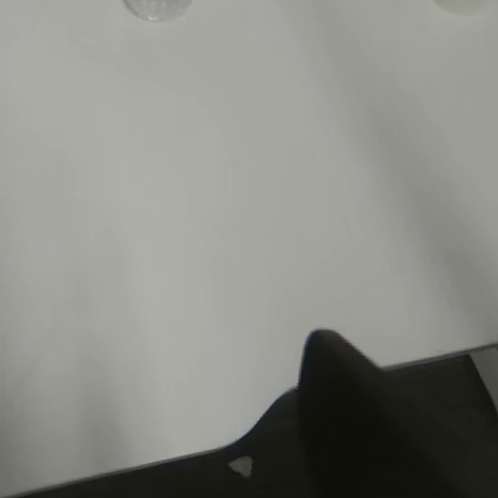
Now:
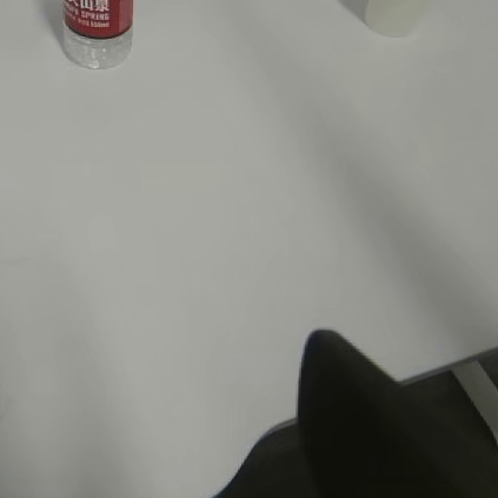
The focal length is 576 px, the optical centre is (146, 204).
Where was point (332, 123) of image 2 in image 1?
[385, 100]
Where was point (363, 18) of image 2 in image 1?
out of view
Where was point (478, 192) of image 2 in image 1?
out of view
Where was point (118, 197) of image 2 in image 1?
[165, 155]
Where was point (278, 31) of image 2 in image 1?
out of view
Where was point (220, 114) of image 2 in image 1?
[273, 81]
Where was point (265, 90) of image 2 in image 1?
[321, 59]
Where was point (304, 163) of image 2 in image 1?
[351, 139]
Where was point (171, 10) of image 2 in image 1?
out of view
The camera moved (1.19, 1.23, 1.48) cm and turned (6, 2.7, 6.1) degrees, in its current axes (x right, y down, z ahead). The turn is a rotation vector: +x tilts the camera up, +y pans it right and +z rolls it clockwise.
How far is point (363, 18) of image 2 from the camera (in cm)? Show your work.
Same point in image 1: out of view, so can't triangulate
Estimated depth ≈ 52.4 cm
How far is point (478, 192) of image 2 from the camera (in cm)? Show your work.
Same point in image 1: out of view, so can't triangulate
Estimated depth ≈ 39.7 cm
